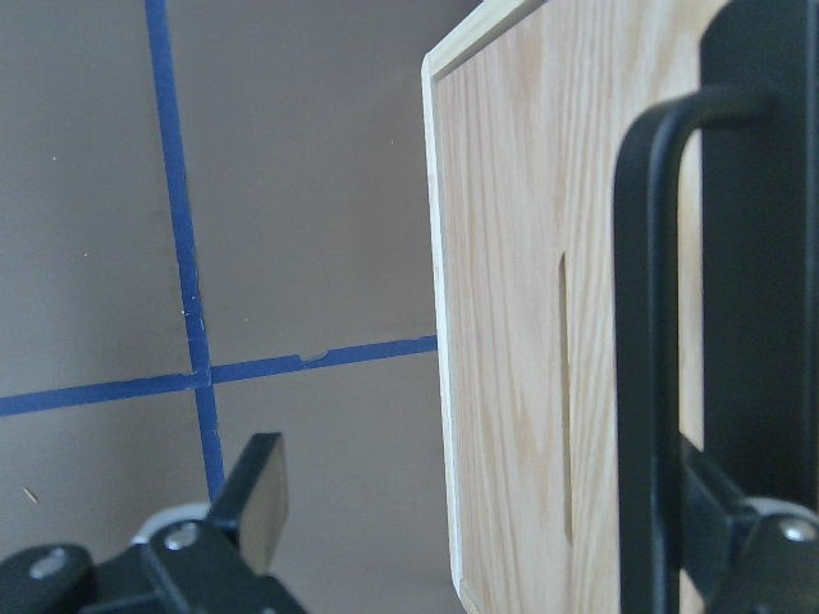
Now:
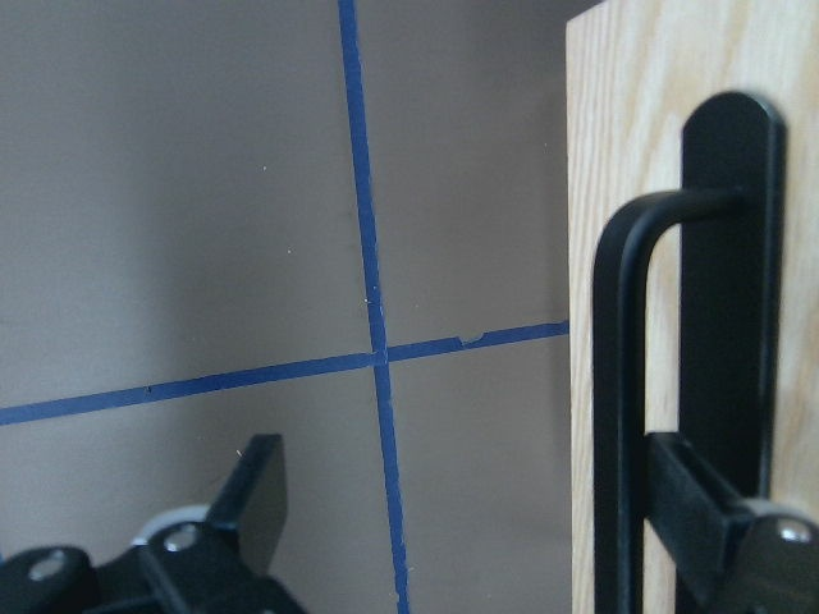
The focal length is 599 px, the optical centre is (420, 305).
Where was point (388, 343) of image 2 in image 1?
[211, 362]
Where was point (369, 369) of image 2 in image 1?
[188, 392]
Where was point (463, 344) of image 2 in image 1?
[304, 363]
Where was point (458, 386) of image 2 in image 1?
[299, 412]
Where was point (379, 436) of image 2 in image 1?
[203, 471]
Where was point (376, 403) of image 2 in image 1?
[199, 432]
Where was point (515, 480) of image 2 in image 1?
[370, 520]
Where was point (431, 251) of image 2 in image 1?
[261, 257]
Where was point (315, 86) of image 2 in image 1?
[116, 68]
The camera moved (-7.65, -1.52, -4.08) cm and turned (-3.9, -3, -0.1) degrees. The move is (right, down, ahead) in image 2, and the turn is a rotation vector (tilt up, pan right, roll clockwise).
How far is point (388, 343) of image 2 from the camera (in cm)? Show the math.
Same point in image 1: (211, 362)
Lens distortion: small
With the camera's turn undone = (211, 362) rotated by (3.9, 3, 0.1) degrees = (246, 320)
Shift in x = 246 − 388 = -142 px
Pixels from centre = 246 − 420 = -174 px
Depth = (focal length × move right − pixels from centre × move ahead) ÷ shift = (599 × (-7.65) − (-174) × (-4.08)) ÷ (-142) = (-4582.35 − 709.92) ÷ (-142) = -5292.27 ÷ (-142) = 37.3 cm
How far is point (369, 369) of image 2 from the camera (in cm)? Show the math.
Same point in image 1: (188, 392)
Lens distortion: small
With the camera's turn undone = (188, 392) rotated by (3.9, 3, 0.1) degrees = (225, 349)
Shift in x = 225 − 369 = -144 px
Pixels from centre = 225 − 420 = -195 px
Depth = (focal length × move right − pixels from centre × move ahead) ÷ shift = (599 × (-7.65) − (-195) × (-4.08)) ÷ (-144) = (-4582.35 − 795.6) ÷ (-144) = -5377.95 ÷ (-144) = 37.3 cm
